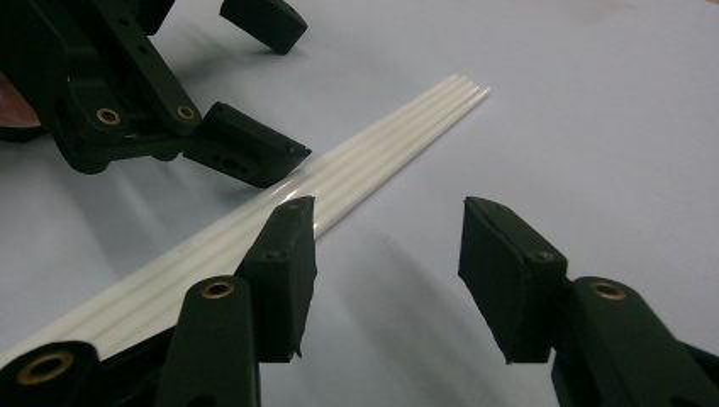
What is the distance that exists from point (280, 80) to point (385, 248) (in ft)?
0.37

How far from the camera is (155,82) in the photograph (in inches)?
4.26

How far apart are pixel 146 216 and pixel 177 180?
19 millimetres

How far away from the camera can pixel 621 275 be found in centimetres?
12.3

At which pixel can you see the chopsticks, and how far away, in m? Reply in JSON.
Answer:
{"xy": [356, 161], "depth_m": 0.153}

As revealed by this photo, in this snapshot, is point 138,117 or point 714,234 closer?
point 138,117

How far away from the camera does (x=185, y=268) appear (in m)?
0.13

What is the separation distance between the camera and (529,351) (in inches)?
2.80

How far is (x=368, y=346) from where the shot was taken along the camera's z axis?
11.3 centimetres

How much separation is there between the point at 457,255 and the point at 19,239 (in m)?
0.17

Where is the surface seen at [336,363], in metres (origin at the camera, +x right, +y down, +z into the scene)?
(-0.007, 0.048, 0.111)

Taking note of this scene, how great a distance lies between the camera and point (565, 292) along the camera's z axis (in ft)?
0.22

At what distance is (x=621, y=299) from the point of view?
6.3 centimetres

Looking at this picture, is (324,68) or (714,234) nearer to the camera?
(714,234)

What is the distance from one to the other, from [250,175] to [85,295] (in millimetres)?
70

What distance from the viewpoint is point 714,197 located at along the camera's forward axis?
14.0 cm

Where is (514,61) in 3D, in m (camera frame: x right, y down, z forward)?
(0.083, -0.075, 0.195)

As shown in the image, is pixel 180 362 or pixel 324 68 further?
pixel 324 68
